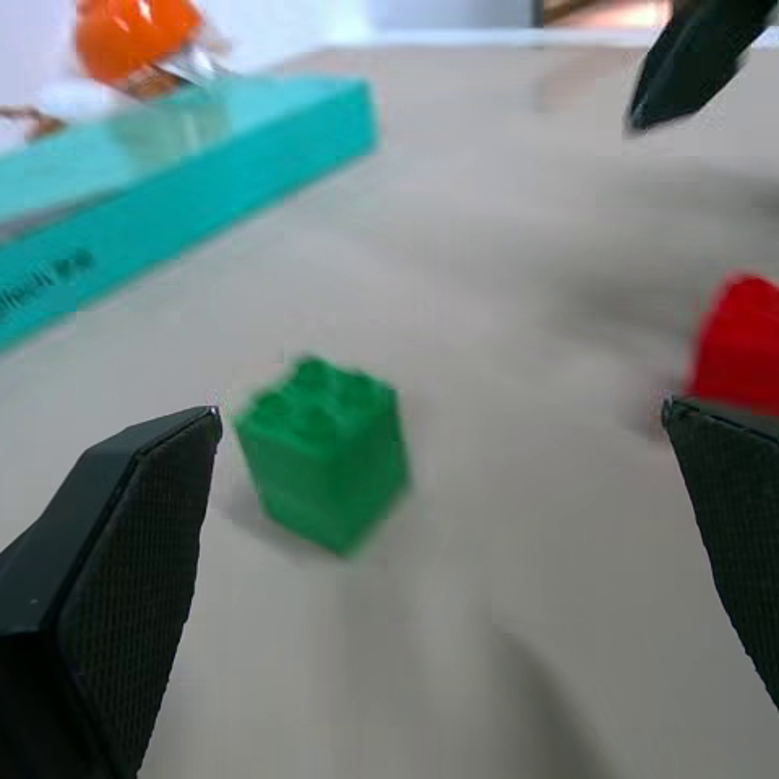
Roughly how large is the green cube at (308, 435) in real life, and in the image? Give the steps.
Actual size: about 4.5 cm
Edges: (258, 396), (393, 500)
Size in the image = sqrt((393 - 258)^2 + (500 - 396)^2) = 170 px
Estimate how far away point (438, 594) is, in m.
0.15
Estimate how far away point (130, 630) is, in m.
0.07
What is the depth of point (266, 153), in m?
0.36
